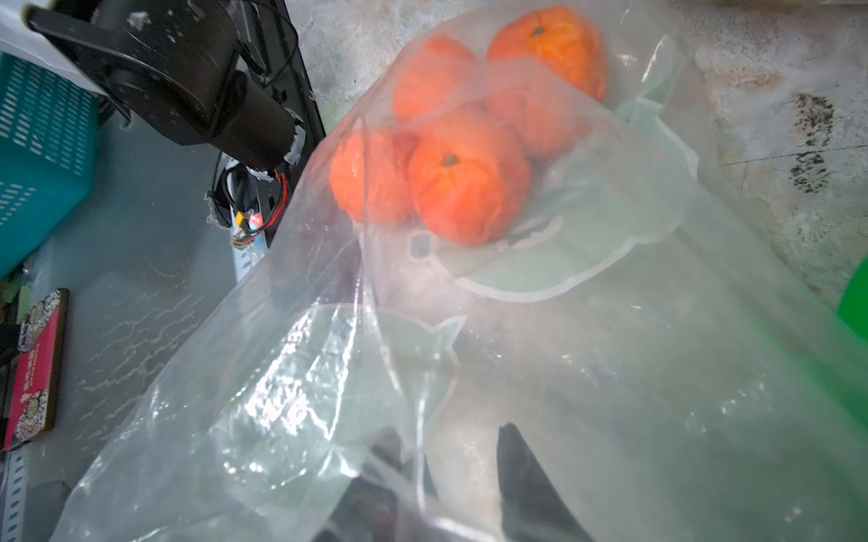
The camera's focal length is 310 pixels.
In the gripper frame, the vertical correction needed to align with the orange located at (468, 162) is 6.0 cm up.
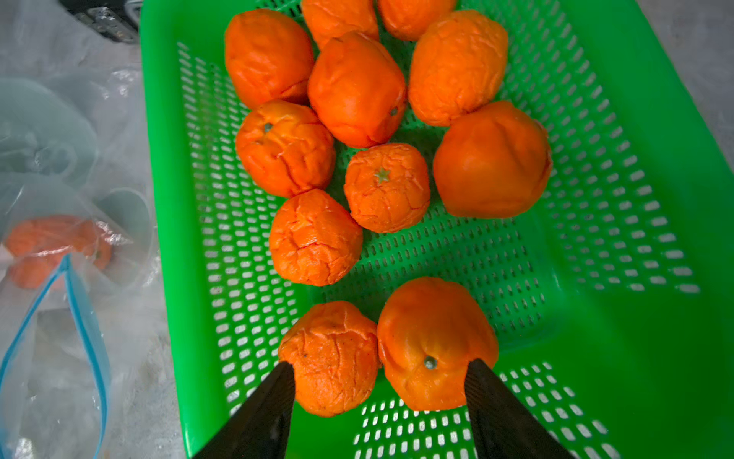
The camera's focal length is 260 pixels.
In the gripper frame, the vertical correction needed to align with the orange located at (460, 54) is 10.5 cm up.
